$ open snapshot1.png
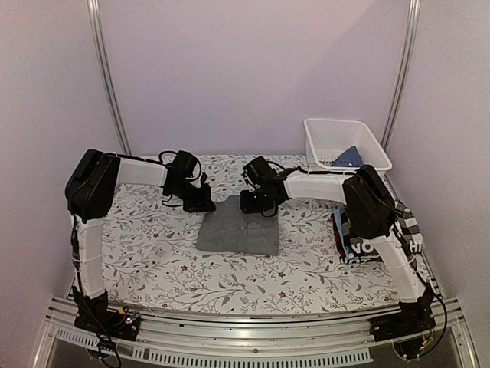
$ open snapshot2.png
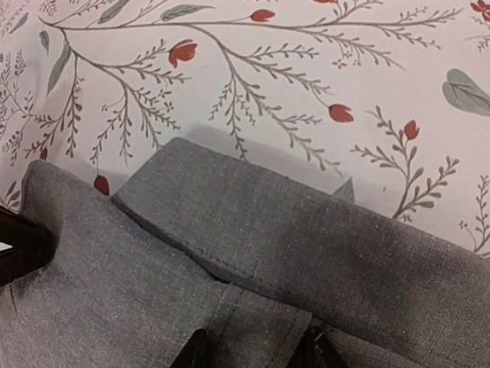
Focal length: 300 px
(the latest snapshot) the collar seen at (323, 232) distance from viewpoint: 4 inches
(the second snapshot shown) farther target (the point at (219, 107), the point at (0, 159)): the point at (0, 159)
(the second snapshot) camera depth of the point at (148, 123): 5 inches
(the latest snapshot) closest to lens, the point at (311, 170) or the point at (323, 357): the point at (323, 357)
